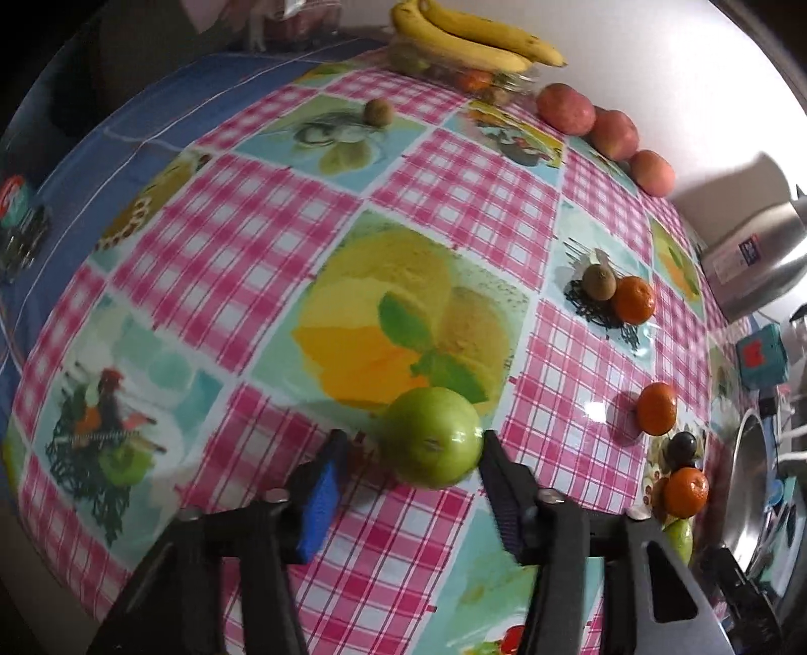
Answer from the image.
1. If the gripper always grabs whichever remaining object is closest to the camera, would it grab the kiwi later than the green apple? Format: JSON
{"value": "yes"}
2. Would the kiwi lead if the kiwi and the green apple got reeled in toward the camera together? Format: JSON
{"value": "no"}
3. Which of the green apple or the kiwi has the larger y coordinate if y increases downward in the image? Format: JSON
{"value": "the green apple"}
